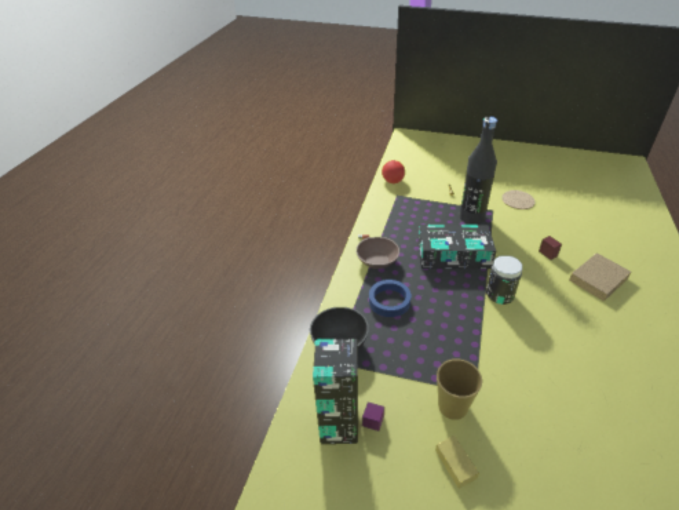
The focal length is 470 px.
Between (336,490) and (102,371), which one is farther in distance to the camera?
(102,371)

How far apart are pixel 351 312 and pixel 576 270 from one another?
0.574 meters

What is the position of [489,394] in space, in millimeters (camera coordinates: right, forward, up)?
(296, 910, -274)

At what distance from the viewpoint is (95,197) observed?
2660 millimetres

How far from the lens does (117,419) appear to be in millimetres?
1643

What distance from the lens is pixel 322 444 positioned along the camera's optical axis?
851mm

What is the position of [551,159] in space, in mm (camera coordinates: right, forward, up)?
(743, 1595, 335)

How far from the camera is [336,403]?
76.5cm

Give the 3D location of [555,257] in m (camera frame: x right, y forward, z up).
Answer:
(0.570, 1.202, -0.005)

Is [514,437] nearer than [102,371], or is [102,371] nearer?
[514,437]

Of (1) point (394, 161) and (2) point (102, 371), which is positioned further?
(2) point (102, 371)

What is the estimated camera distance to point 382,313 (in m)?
1.070

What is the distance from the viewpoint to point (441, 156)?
63.95 inches

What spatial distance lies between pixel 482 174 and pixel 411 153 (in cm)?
46.9

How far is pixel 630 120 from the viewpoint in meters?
1.533

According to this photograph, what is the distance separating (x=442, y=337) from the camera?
1022 millimetres

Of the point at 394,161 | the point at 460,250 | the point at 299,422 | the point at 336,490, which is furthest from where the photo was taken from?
the point at 394,161

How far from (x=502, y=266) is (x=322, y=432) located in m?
0.528

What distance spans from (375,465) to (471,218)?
74.5cm

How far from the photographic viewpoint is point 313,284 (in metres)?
2.094

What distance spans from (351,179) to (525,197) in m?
1.441

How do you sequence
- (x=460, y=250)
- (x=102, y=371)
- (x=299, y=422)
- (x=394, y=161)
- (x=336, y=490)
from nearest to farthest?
(x=336, y=490) → (x=299, y=422) → (x=460, y=250) → (x=394, y=161) → (x=102, y=371)

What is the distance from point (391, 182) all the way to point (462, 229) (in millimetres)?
346
